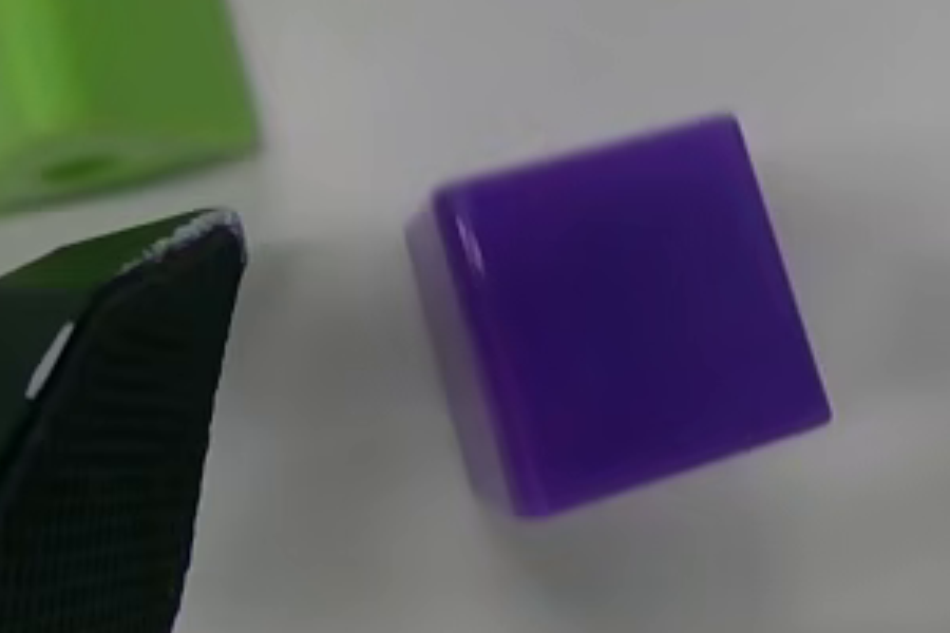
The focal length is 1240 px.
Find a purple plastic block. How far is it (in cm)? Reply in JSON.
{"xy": [615, 321], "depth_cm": 10.9}
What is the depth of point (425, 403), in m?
0.125
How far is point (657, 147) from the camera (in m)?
0.113
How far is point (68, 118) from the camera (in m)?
0.103
